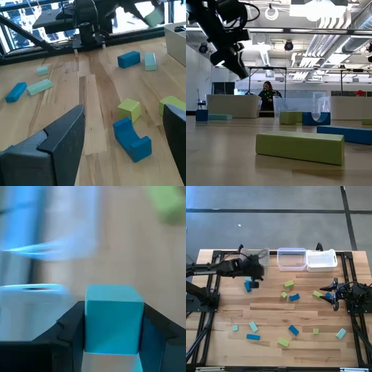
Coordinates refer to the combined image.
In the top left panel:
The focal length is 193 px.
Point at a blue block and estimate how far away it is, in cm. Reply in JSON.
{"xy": [131, 140], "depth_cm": 28.9}
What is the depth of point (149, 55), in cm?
56.9
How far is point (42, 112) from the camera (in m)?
0.411
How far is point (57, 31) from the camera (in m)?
1.052
